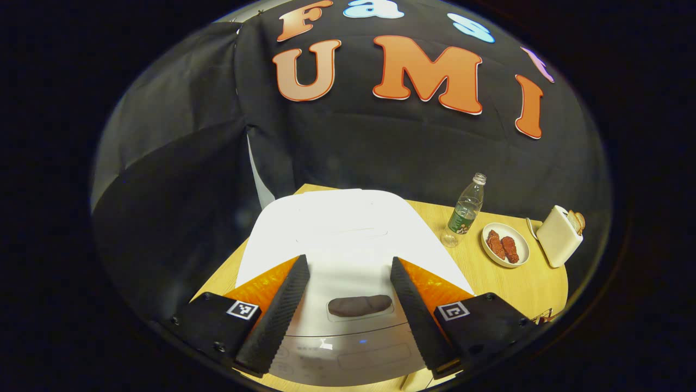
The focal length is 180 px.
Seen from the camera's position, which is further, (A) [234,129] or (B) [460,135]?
(A) [234,129]

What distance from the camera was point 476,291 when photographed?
0.795 ft

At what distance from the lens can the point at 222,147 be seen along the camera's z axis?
58.7 cm

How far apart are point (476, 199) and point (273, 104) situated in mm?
819

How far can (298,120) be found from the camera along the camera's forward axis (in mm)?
592

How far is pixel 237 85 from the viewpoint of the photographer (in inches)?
20.93

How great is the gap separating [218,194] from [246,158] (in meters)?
0.26

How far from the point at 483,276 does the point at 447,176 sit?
38.6 cm

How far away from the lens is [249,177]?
821 mm

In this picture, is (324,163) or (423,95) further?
(324,163)

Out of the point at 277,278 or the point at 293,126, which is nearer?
the point at 277,278

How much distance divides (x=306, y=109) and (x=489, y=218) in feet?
2.69

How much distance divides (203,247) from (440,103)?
1.12 m

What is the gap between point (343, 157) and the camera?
2.038ft

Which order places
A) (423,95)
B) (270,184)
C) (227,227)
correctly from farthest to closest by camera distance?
(270,184) → (227,227) → (423,95)

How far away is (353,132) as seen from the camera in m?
0.55

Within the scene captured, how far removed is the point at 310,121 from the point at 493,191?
753 mm

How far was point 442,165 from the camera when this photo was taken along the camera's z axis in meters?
0.51

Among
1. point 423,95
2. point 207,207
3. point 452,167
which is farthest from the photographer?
point 207,207

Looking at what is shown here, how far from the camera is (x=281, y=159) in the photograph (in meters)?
0.78

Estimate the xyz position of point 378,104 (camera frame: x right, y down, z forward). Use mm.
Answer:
(98, -329, 467)

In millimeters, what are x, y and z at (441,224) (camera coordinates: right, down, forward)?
(285, 95, 463)

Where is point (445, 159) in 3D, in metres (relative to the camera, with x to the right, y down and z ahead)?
(0.321, -0.140, 0.496)
